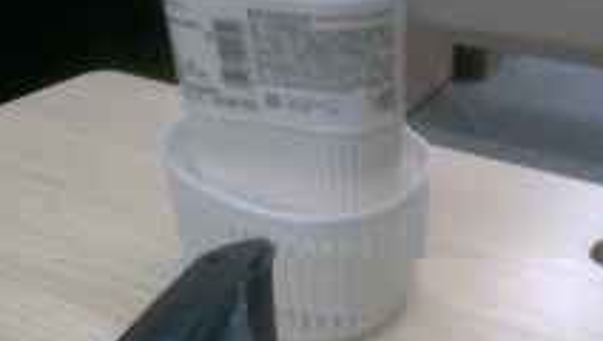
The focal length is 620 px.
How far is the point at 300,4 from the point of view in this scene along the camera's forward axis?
0.777 feet

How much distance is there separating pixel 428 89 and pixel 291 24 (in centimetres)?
189.9

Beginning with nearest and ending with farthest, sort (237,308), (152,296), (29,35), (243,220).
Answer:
(237,308), (243,220), (152,296), (29,35)

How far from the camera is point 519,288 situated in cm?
33.2

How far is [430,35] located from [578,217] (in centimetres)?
136.0

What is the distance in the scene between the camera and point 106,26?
1555 millimetres

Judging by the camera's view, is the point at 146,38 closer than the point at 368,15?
No

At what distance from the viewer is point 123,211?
441 millimetres

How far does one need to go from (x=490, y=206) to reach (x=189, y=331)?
36.3 cm

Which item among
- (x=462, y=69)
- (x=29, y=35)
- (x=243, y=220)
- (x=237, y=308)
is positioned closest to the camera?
(x=237, y=308)

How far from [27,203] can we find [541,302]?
0.350 metres

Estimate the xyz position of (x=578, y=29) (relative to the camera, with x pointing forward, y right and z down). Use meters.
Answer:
(1.445, 0.671, -0.346)

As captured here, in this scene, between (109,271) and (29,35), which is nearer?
(109,271)

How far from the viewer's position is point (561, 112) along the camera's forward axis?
2034 millimetres

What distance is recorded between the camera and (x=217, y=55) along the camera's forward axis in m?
0.262

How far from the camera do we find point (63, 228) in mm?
428

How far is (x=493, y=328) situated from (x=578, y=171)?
154.6 cm

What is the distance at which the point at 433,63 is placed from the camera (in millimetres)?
2001

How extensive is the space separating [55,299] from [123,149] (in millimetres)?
181

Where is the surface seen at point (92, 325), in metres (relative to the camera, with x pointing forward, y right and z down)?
(0.343, -0.108, 0.083)

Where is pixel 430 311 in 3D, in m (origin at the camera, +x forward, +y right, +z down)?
(0.323, 0.070, 0.076)

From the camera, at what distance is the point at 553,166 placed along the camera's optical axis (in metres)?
1.727

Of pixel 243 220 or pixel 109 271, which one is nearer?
pixel 243 220
